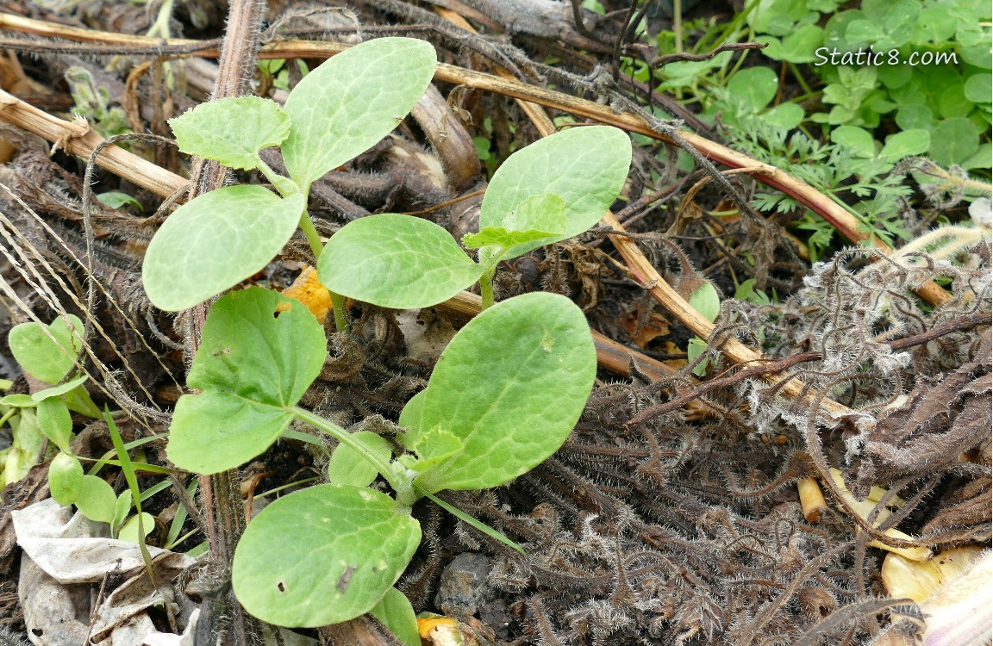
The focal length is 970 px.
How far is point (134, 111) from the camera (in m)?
0.292
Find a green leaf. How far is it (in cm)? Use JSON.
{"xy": [508, 392], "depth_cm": 20.1}
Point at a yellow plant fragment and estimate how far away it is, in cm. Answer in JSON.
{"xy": [880, 518], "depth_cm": 22.5}
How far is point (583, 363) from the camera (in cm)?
19.2
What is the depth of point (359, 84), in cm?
21.4
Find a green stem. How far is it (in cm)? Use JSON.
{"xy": [365, 452], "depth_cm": 20.1}
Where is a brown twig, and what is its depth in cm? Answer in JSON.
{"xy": [704, 56], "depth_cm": 27.0}
